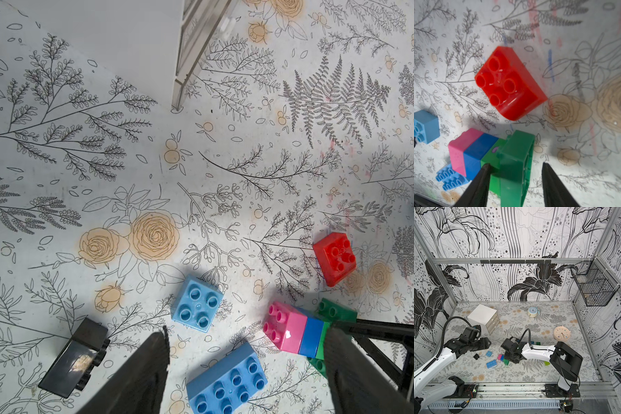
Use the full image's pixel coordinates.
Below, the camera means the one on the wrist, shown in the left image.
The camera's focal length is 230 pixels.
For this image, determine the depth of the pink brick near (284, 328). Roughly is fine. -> Approx. 205 millimeters
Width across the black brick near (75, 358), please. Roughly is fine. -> Approx. 22 millimeters
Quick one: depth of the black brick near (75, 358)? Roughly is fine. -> Approx. 149 millimeters
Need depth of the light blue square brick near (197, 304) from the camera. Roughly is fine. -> Approx. 189 millimeters
